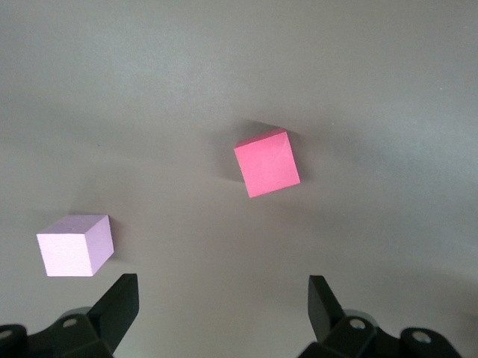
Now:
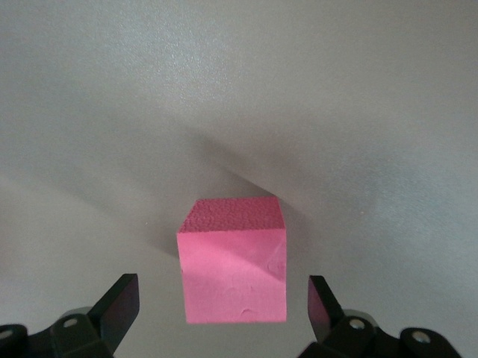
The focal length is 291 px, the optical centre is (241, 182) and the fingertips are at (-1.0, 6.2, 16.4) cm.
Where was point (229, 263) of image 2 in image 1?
[263, 158]
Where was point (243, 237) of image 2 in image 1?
[266, 143]
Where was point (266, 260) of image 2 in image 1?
[281, 152]
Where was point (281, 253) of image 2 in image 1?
[287, 145]
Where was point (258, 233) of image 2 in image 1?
[273, 137]
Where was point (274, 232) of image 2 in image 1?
[281, 135]
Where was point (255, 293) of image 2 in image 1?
[280, 171]
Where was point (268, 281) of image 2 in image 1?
[285, 162]
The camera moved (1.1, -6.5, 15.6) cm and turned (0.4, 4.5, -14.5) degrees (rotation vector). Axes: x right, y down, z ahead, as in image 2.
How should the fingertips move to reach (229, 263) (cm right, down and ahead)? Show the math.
Same point in image 1: (263, 158)
Lens distortion: small
Without the rotation = (263, 158) rotated by (-0.4, -4.5, 14.5) degrees = (245, 163)
Parallax in y = 163 − 263 = -100 px
Pixels from centre = 163 − 182 = -19 px
Depth = (focal length × move down − pixels from centre × move ahead) ÷ parallax = (291 × (-6.5) − (-19) × 15.6) ÷ (-100) = (-1891.5 − (-296.4)) ÷ (-100) = -1595.1 ÷ (-100) = 16.0 cm
Right of the camera = (x − centre x) × depth ÷ focal length = (229 − 241) × 16.0 ÷ 291 = -0.7 cm
Down from the camera = (y − centre y) × depth ÷ focal length = (263 − 182) × 16.0 ÷ 291 = 4.5 cm
From the fingertips = (right, down, depth) − fingertips = (-0.7, 4.5, 16.0) − (-1.0, 6.2, 16.4) = (0.3, -1.7, -0.4) cm
Between the fingers? maybe
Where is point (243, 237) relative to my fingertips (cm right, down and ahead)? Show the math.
Same point in image 1: (266, 143)
Lens distortion: small
Without the rotation = (266, 143) rotated by (-0.4, -4.5, 14.5) degrees = (252, 150)
Parallax in y = 150 − 237 = -87 px
Pixels from centre = 150 − 182 = -32 px
Depth = (focal length × move down − pixels from centre × move ahead) ÷ parallax = (291 × (-6.5) − (-32) × 15.6) ÷ (-87) = (-1891.5 − (-499.2)) ÷ (-87) = -1392.3 ÷ (-87) = 16.0 cm
Right of the camera = (x − centre x) × depth ÷ focal length = (243 − 241) × 16.0 ÷ 291 = 0.1 cm
Down from the camera = (y − centre y) × depth ÷ focal length = (237 − 182) × 16.0 ÷ 291 = 3.0 cm
From the fingertips = (right, down, depth) − fingertips = (0.1, 3.0, 16.0) − (-1.0, 6.2, 16.4) = (1.1, -3.2, -0.4) cm
Between the fingers? no
